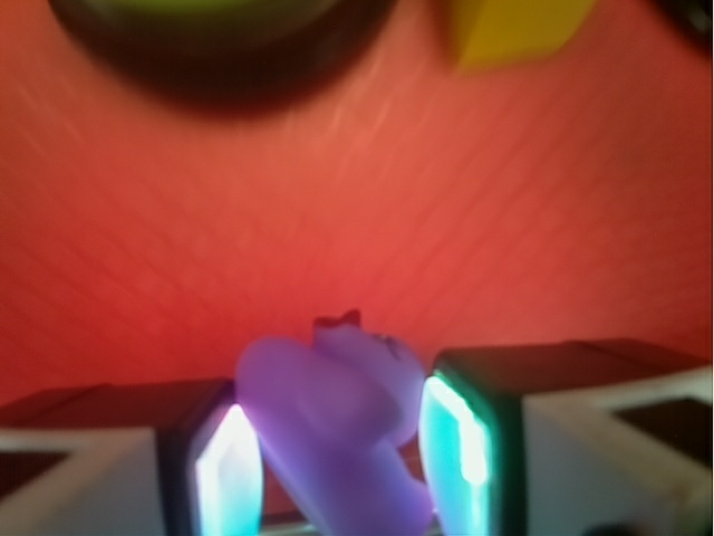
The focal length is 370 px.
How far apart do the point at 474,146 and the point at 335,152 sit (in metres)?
0.036

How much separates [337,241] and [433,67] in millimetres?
50

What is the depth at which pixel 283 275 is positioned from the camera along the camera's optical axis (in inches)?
3.76

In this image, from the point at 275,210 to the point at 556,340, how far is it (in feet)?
0.288

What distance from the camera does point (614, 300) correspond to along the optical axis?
0.345ft

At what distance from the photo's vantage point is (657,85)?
0.096 meters

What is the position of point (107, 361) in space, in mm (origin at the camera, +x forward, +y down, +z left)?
(95, 23, 62)

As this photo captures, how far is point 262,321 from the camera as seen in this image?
97 millimetres

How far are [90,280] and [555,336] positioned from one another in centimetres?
12.8

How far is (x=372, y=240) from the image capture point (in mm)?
96

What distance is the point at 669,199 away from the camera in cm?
10.2

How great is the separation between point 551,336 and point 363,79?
88 millimetres

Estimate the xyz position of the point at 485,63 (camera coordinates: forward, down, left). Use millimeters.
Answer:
(89, -53, -37)

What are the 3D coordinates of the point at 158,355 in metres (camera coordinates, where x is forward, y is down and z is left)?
(0.096, 0.022, 0.048)

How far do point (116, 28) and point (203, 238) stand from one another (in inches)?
2.11

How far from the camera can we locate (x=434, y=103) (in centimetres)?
9.1

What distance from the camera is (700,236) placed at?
10.5 centimetres

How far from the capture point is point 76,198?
0.088 m
